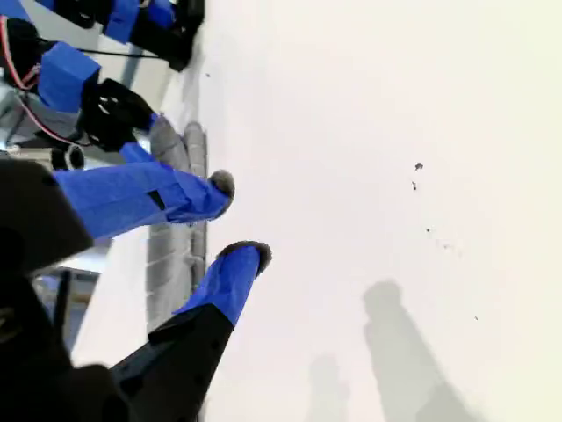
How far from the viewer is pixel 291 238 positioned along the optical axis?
0.237 m

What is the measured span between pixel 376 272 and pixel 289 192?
0.099 metres

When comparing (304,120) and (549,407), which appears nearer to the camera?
(549,407)

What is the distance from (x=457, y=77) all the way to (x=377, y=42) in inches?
2.78

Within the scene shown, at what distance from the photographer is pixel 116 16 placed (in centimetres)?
62.3

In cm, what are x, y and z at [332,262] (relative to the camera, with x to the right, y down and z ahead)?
(2.4, 2.6, 20.0)

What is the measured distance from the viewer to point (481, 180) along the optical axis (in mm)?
143

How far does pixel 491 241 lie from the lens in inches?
5.25

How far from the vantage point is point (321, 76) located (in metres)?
0.265

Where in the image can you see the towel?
(171, 265)

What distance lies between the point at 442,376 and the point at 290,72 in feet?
0.806

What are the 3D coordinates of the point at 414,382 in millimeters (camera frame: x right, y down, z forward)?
(46, 61, 142)

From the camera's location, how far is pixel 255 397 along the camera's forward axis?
0.718ft

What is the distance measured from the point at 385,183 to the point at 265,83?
0.204m

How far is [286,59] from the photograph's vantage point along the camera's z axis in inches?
12.77

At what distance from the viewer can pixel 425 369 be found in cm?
14.0

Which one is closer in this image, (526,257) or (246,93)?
(526,257)

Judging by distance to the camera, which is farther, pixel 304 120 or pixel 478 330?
pixel 304 120
